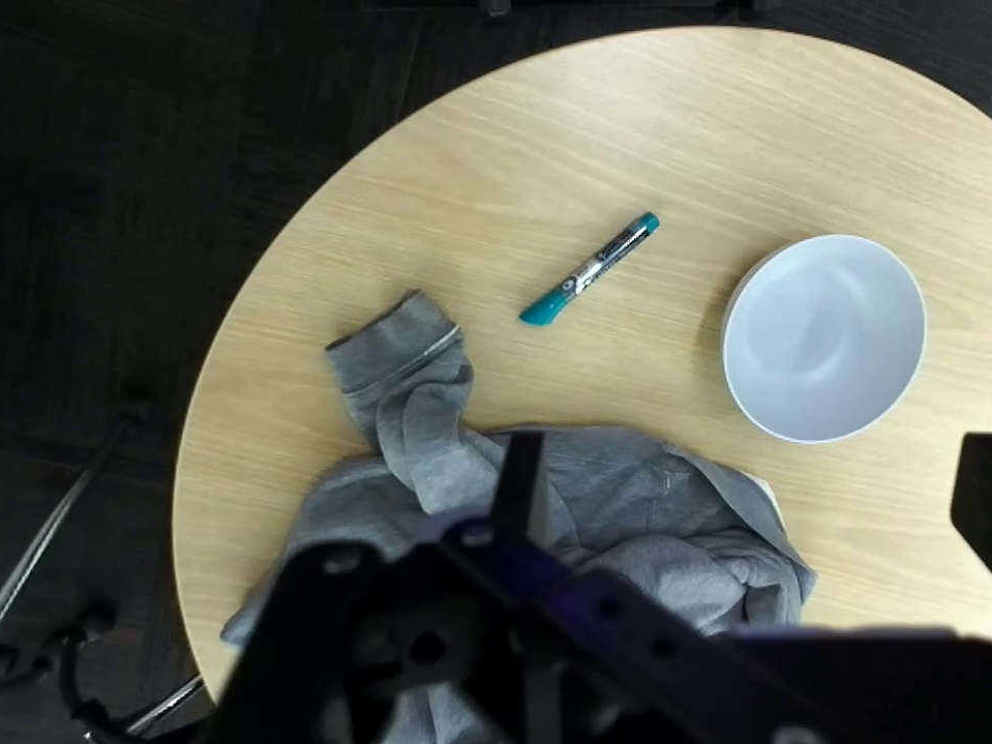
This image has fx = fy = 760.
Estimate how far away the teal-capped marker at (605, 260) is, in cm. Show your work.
Physical span: about 13.1 cm
Edges: (529, 323), (657, 218)
Span in the image = sqrt((657 - 529)^2 + (323 - 218)^2) = 166 px
Depth = focal length * physical span / span in the image = 760 * 13.1 / 166 = 60.0 cm
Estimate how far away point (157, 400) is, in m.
1.27
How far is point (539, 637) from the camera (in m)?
0.09
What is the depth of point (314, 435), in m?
0.62
